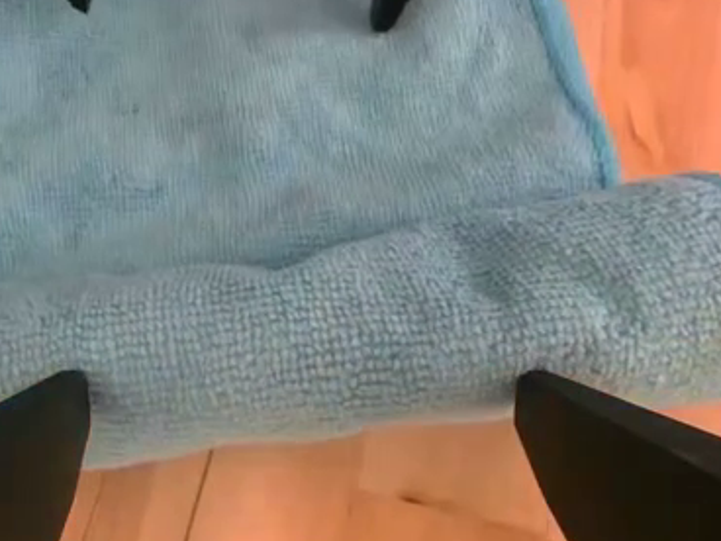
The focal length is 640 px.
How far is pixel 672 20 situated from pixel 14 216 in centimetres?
19.8

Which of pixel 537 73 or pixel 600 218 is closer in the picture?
pixel 600 218

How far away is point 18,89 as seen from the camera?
0.564 ft

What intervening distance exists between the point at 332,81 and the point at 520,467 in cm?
11.0

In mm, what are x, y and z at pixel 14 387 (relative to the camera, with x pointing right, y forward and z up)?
(-59, 101, -20)

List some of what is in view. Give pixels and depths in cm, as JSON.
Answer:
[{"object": "thick roll", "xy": [265, 340], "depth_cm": 10.7}]

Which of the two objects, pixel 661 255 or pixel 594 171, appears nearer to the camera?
pixel 661 255

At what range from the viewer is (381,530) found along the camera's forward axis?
146mm

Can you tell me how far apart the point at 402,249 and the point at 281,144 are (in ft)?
0.200

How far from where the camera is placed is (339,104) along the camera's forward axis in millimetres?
173

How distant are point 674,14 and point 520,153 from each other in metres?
0.081

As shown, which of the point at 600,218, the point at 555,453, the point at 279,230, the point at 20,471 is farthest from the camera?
the point at 279,230

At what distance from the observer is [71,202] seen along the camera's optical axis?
0.159m

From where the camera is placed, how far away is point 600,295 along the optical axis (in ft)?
0.376

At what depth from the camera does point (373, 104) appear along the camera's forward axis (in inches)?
6.84

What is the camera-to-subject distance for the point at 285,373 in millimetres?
107

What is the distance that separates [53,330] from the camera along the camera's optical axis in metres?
0.104

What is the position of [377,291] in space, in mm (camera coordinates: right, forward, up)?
(3, 113, -4)
